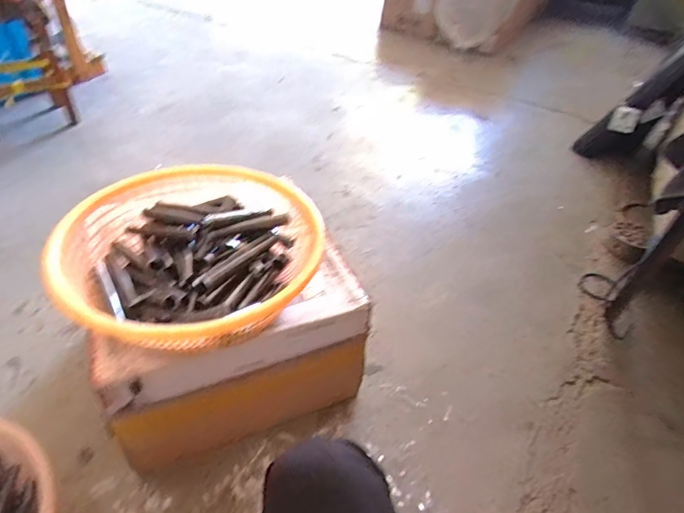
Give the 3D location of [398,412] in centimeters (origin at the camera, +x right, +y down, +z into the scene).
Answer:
(12.3, 34.0, 96.4)

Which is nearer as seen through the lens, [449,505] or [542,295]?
[449,505]

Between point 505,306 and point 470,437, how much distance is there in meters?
0.400

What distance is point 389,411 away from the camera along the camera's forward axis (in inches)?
37.91

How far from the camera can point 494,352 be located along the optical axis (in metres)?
1.083

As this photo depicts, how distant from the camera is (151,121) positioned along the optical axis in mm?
1870

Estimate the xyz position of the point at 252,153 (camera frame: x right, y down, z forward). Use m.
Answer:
(-0.371, -0.427, 1.814)

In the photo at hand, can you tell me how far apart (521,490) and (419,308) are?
484 mm

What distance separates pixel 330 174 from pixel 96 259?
1.053 m

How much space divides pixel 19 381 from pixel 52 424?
179mm

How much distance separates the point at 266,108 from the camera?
80.68 inches

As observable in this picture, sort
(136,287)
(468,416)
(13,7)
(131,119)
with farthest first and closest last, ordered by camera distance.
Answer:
(131,119)
(13,7)
(468,416)
(136,287)

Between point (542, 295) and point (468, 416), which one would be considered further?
point (542, 295)

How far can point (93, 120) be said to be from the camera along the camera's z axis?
179.7cm

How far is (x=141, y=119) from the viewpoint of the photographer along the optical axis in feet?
6.142

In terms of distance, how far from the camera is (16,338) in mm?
991

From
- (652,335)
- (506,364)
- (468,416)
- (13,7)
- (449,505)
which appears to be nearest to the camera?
(449,505)

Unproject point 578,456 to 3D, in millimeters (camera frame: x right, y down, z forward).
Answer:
(487, 413, 919)

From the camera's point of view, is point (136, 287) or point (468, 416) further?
point (468, 416)

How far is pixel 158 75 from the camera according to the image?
1.962 m

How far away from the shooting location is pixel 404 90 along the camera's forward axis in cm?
212.8

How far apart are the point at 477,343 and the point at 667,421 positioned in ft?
1.394

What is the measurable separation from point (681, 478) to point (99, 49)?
8.250 ft
